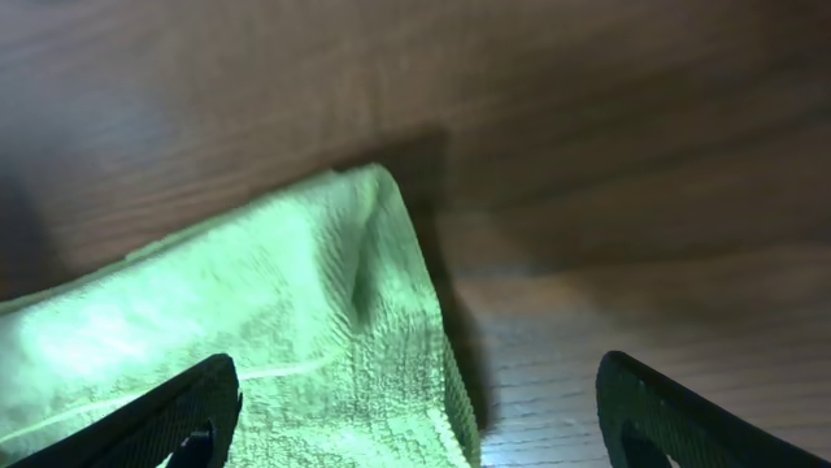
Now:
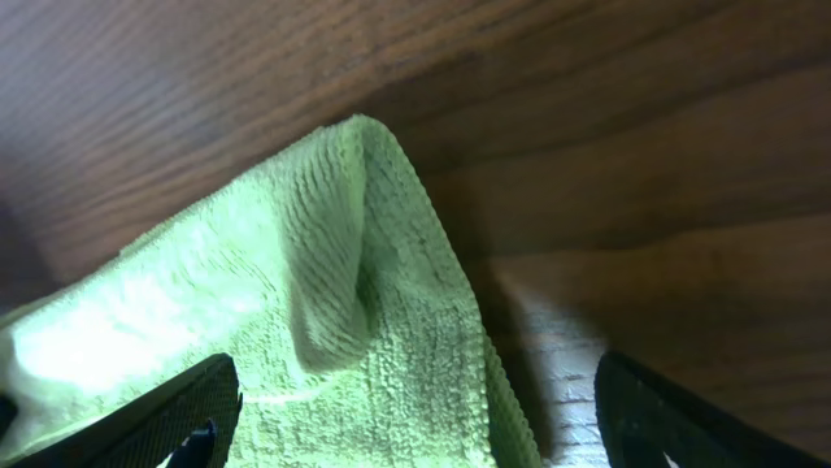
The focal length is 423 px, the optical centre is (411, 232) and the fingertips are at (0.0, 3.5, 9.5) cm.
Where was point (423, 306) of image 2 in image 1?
[400, 309]
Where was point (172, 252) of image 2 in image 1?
[203, 252]
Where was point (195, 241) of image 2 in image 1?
[229, 242]
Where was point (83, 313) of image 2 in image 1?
[99, 305]
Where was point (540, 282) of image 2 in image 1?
[485, 297]
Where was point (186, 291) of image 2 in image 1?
[210, 285]
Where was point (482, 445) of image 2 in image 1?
[439, 405]
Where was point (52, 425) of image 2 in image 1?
[27, 421]
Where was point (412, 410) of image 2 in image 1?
[388, 384]
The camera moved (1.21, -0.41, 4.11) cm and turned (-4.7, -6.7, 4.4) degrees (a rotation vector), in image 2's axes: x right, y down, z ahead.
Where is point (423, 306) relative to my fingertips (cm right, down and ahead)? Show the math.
In image 1: (400, 309)
Lens distortion: small
With the camera's turn undone = (400, 309) rotated by (4.7, 6.7, -4.4) degrees = (454, 273)
Parallax in y = 273 - 306 = -33 px
Pixels from centre = 273 - 232 = 41 px
Depth = (focal length × move down - pixels from centre × move ahead) / parallax = (423 × (-0.41) - 41 × 4.11) / (-33) = (-173.43 - 168.51) / (-33) = -341.94 / (-33) = 10.4 cm
Right of the camera = (x - centre x) × depth / focal length = (423 - 411) × 10.4 / 423 = 0.3 cm
Down from the camera = (y - centre y) × depth / focal length = (306 - 232) × 10.4 / 423 = 1.8 cm
Offset = (right, down, depth) - fingertips = (0.3, 1.8, 10.4) - (0.0, 3.5, 9.5) = (0.3, -1.7, 0.9) cm
Would the fingertips close on that exact spot? no
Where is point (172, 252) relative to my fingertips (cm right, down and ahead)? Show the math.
In image 1: (203, 252)
Lens distortion: small
With the camera's turn undone = (203, 252) rotated by (4.7, 6.7, -4.4) degrees = (262, 230)
Parallax in x = 262 - 172 = 90 px
Pixels from centre = 262 - 411 = -149 px
Depth = (focal length × move right - pixels from centre × move ahead) / parallax = (423 × 1.21 - (-149) × 4.11) / 90 = (511.83 - (-612.39)) / 90 = 1124.22 / 90 = 12.5 cm
Right of the camera = (x - centre x) × depth / focal length = (172 - 411) × 12.5 / 423 = -7.1 cm
Down from the camera = (y - centre y) × depth / focal length = (252 - 232) × 12.5 / 423 = 0.6 cm
Offset = (right, down, depth) - fingertips = (-7.1, 0.6, 12.5) - (0.0, 3.5, 9.5) = (-7.1, -2.9, 3.0) cm
Would the fingertips close on that exact spot? no
